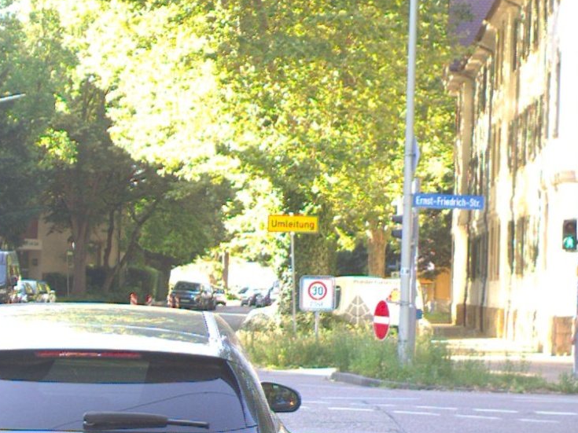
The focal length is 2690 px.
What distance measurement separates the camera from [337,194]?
2366 inches

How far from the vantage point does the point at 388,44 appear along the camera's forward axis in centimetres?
5863

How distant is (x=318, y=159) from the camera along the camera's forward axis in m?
55.5

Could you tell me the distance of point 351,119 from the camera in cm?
5865

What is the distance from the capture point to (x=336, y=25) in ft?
181

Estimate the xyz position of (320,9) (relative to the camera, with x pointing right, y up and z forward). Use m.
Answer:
(0.65, 4.26, 56.07)

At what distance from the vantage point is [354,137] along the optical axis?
55905mm

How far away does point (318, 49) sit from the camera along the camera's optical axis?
54.6 meters

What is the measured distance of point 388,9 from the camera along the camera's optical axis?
5666 centimetres

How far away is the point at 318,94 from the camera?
58.9 metres
